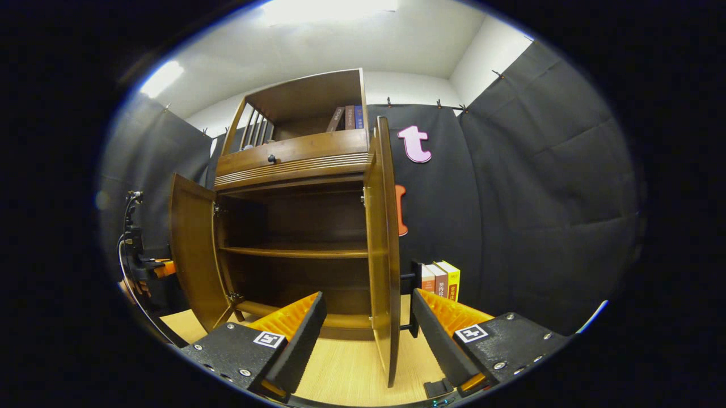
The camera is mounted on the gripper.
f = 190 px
Is distance camera to point 291,221 smaller than 47cm? Return a boolean.
false
Is distance camera to the wooden shoe cabinet near 295,153 smaller than 20cm? Return a boolean.
false
Is distance camera to the knob near 271,159 smaller than 60cm? Return a boolean.
true
Is distance camera to point 461,260 smaller than 200cm? Return a boolean.
true
